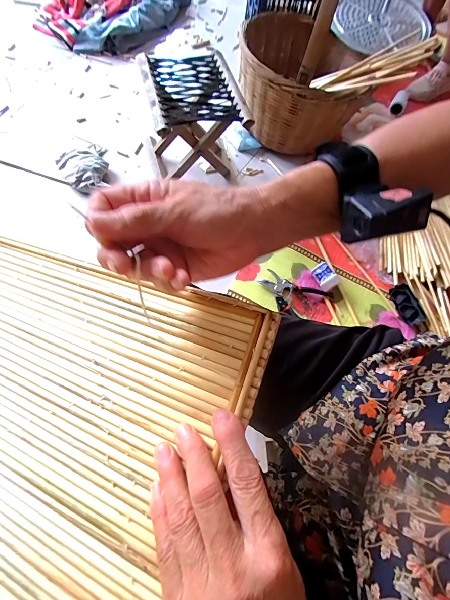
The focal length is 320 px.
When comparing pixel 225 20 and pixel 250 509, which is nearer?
pixel 250 509

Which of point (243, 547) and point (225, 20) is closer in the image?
point (243, 547)

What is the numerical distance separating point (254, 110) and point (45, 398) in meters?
0.906

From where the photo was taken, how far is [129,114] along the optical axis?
100.1cm

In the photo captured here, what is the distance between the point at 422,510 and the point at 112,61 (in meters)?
1.374

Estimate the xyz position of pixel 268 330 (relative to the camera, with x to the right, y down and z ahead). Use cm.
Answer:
(3.4, 2.4, 24.8)

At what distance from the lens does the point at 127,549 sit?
0.215 meters

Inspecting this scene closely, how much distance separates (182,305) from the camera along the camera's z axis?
280 mm

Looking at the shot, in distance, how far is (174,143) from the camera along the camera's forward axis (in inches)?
36.62

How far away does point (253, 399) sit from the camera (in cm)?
23.5

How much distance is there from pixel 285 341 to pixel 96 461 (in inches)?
8.59

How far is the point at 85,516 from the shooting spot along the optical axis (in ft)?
0.755

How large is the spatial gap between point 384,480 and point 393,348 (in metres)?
0.173

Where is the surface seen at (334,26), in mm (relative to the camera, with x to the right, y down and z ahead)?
(306, -762, 885)

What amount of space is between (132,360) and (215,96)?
2.320 feet

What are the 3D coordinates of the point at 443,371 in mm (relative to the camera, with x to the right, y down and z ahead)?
(154, 50, 224)

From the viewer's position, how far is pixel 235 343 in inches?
9.98

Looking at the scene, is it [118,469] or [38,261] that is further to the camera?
[38,261]

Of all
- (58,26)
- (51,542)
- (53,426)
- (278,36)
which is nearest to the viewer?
(51,542)

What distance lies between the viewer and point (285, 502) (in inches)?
11.56

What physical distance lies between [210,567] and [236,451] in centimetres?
6.0

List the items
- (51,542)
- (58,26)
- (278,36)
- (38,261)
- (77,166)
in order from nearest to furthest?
(51,542) < (38,261) < (77,166) < (278,36) < (58,26)

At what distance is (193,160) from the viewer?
0.838 metres
